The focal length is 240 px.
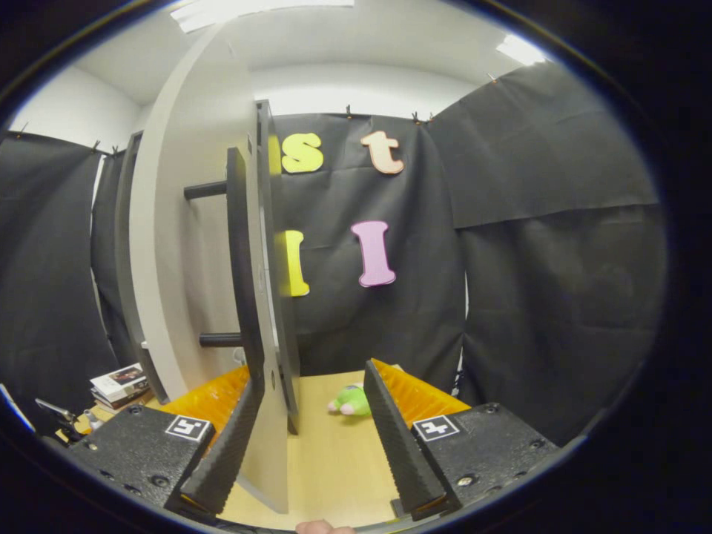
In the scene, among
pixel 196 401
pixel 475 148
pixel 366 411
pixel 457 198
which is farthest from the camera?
pixel 457 198

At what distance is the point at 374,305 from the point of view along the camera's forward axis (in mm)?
1012

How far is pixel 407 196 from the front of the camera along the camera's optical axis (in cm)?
101.1

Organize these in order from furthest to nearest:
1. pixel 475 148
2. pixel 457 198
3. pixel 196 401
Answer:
pixel 457 198
pixel 475 148
pixel 196 401

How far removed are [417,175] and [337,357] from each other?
101.8 centimetres

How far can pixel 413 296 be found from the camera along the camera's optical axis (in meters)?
1.032

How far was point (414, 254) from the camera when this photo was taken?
1.027 m

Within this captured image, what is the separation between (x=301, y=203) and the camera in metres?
0.958

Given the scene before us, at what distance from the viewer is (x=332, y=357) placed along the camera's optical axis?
0.991 m

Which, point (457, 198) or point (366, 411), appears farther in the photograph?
point (457, 198)

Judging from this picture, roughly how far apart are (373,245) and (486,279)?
532mm

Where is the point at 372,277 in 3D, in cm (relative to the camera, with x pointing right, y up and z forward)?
(7.1, -5.1, 99.7)

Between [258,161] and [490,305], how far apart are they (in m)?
1.034

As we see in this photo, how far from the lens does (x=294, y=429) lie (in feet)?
1.607

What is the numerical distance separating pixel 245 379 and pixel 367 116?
4.405ft

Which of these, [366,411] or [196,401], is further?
[366,411]

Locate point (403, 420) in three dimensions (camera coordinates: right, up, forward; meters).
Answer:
(0.023, -0.070, 0.077)

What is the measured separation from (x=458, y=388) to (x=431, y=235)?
3.149ft

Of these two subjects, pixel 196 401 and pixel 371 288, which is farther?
pixel 371 288

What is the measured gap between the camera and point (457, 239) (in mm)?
1039

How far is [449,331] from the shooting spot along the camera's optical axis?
3.491 feet

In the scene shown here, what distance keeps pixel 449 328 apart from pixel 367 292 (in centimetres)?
46.6

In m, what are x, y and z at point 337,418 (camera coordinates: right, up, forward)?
(-0.030, -0.508, 0.574)
